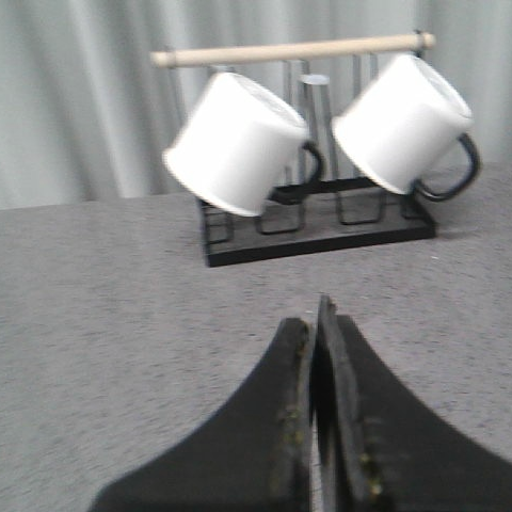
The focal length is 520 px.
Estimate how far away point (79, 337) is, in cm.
40.9
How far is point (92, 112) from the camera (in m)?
0.59
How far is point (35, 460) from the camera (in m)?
0.31
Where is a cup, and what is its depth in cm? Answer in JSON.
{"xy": [240, 136], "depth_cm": 39.7}
